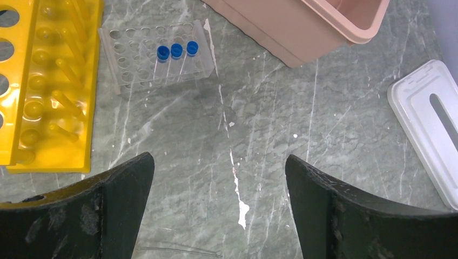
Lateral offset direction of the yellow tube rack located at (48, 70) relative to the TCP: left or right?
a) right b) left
b
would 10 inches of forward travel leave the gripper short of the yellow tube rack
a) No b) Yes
a
